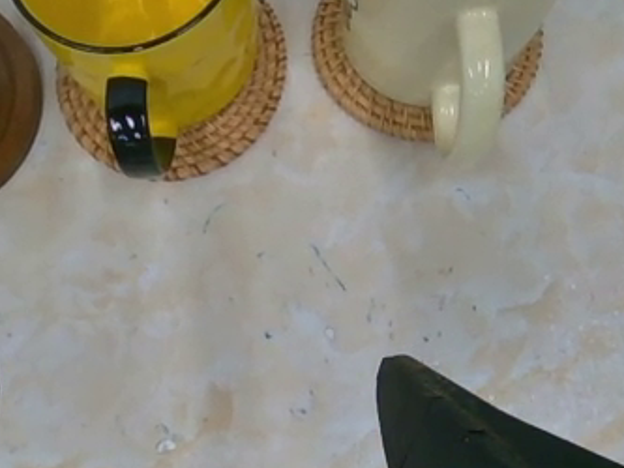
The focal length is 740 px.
Out of point (15, 459) and point (458, 418), closest to the camera is point (458, 418).
Point (480, 292) and point (544, 103) are 9cm apart.
The picture puts point (544, 103) at a depth of 34cm.
The z-distance from the camera to point (480, 292) is 32cm.
Relative to the camera, point (222, 418) sits at a depth of 30cm.
A string stretched from point (458, 418) to point (501, 392) would measure 21cm.
The 3D distance between point (274, 268) and point (222, 418) comes to 7cm.
